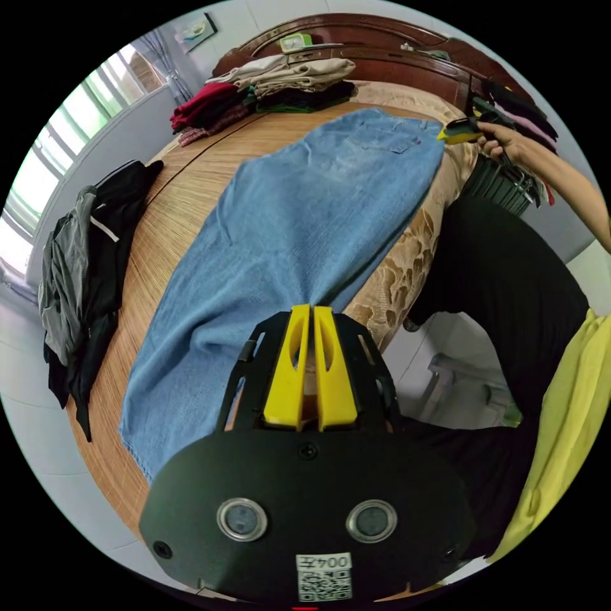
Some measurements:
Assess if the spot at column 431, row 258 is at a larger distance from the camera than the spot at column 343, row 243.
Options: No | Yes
Yes
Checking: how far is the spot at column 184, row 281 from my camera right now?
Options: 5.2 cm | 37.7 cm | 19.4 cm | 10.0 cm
37.7 cm
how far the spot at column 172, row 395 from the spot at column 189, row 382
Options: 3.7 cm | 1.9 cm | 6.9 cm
6.9 cm
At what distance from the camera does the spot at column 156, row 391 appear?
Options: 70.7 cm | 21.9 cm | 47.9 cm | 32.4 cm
32.4 cm
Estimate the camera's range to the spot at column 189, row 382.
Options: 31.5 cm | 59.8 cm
31.5 cm
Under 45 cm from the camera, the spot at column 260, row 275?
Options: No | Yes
Yes
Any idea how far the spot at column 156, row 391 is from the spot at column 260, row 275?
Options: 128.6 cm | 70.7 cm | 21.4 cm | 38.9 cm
38.9 cm
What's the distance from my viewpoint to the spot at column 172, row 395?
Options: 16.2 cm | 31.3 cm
31.3 cm
